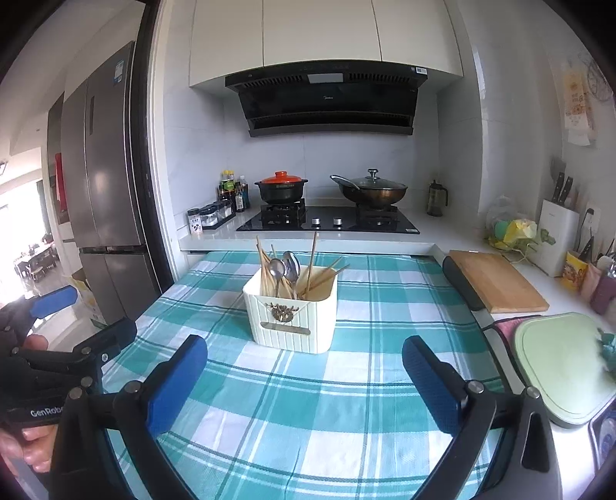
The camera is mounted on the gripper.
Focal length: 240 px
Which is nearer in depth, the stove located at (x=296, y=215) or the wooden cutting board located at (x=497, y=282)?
the wooden cutting board

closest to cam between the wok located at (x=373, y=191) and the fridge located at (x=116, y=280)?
the wok

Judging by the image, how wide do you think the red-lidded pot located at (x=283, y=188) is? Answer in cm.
20.6cm

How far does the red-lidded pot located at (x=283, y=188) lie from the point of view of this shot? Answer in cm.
101.8cm

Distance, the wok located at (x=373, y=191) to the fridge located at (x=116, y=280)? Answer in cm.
143.4cm

